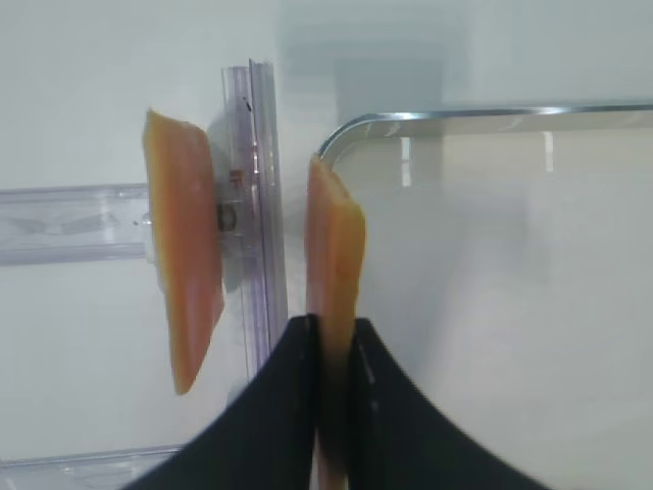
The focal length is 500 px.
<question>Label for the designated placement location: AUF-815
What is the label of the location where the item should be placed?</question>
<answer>The label of the designated placement location is AUF-815.</answer>
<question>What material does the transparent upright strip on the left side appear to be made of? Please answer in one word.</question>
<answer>Plastic</answer>
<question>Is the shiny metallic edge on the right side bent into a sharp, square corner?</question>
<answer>No, the corner of the shiny metallic edge is rounded.</answer>
<question>Compute the depth of the spot located at (x=490, y=113) in camera coordinates.</question>
<answer>8.8 inches</answer>
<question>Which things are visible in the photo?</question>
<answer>The photo shows two orange, tapered pieces, a blurred black part at the bottom, clear strips, a shiny metallic edge and pale surfaces.</answer>
<question>Tell me how far it is between the spot located at (x=490, y=113) and pixel (x=61, y=192).</question>
<answer>7.8 inches</answer>
